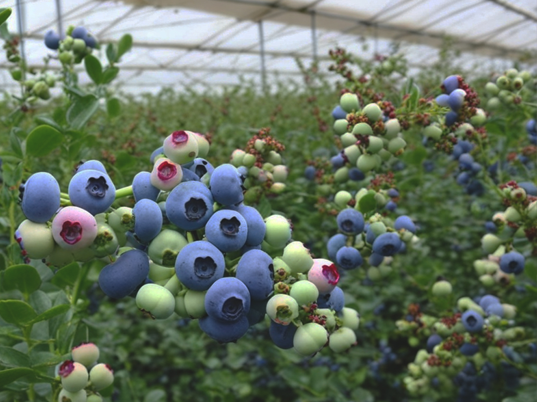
Estimate the distance from the camera to the blueberry located at (40, 197).
Options: 0.596 m | 0.274 m | 0.404 m
0.274 m
What distance separates the blueberry cluster located at (368, 239) from the camera?
Options: 0.397 m | 0.660 m | 0.239 m | 1.098 m
0.397 m
Find the distance between the green leaf located at (51, 313) and the blueberry cluster located at (368, 239).
Options: 0.403 m | 0.157 m | 0.252 m | 0.645 m
0.157 m
